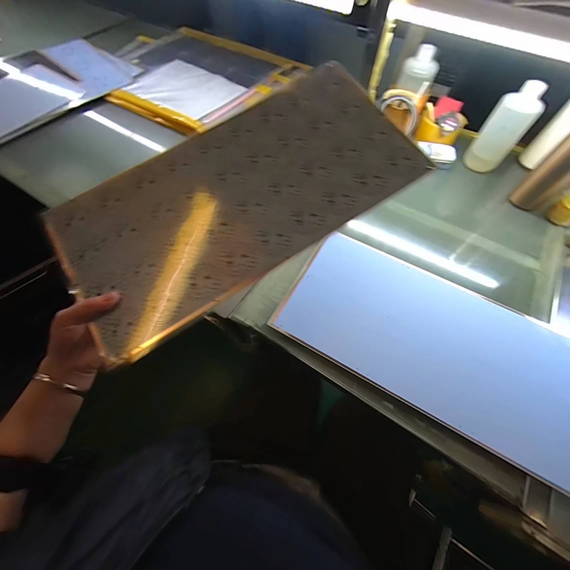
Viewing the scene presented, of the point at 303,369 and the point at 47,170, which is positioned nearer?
the point at 303,369

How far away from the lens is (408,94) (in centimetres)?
55.9

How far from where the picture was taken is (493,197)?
0.66 meters

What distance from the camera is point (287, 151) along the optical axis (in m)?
0.36

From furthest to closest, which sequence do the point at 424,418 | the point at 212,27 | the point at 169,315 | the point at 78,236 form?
1. the point at 212,27
2. the point at 424,418
3. the point at 78,236
4. the point at 169,315

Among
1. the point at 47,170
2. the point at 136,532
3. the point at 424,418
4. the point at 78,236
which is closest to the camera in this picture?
the point at 136,532

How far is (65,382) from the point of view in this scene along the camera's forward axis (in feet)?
1.03

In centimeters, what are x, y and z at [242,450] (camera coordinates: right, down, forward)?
(-9.4, 36.6, 56.4)

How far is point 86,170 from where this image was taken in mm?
824

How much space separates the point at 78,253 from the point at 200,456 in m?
0.30

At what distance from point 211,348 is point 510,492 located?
0.55 m

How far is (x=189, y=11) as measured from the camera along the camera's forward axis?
163.1 centimetres

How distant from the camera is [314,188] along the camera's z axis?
0.35 meters

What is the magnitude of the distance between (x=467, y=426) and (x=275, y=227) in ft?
1.28

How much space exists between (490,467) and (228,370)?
1.606 ft

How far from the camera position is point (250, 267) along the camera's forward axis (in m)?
0.31

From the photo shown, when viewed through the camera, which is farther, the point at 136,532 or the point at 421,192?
the point at 421,192

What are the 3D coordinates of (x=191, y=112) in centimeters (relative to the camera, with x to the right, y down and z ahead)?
(-24.4, -45.3, 67.0)

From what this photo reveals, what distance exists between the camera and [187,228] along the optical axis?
0.34 metres

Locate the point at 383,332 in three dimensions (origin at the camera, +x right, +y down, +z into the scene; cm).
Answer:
(17.0, 8.2, 44.1)

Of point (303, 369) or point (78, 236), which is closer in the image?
point (78, 236)

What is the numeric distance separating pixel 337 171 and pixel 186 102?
0.59m

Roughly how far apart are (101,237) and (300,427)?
0.54 metres
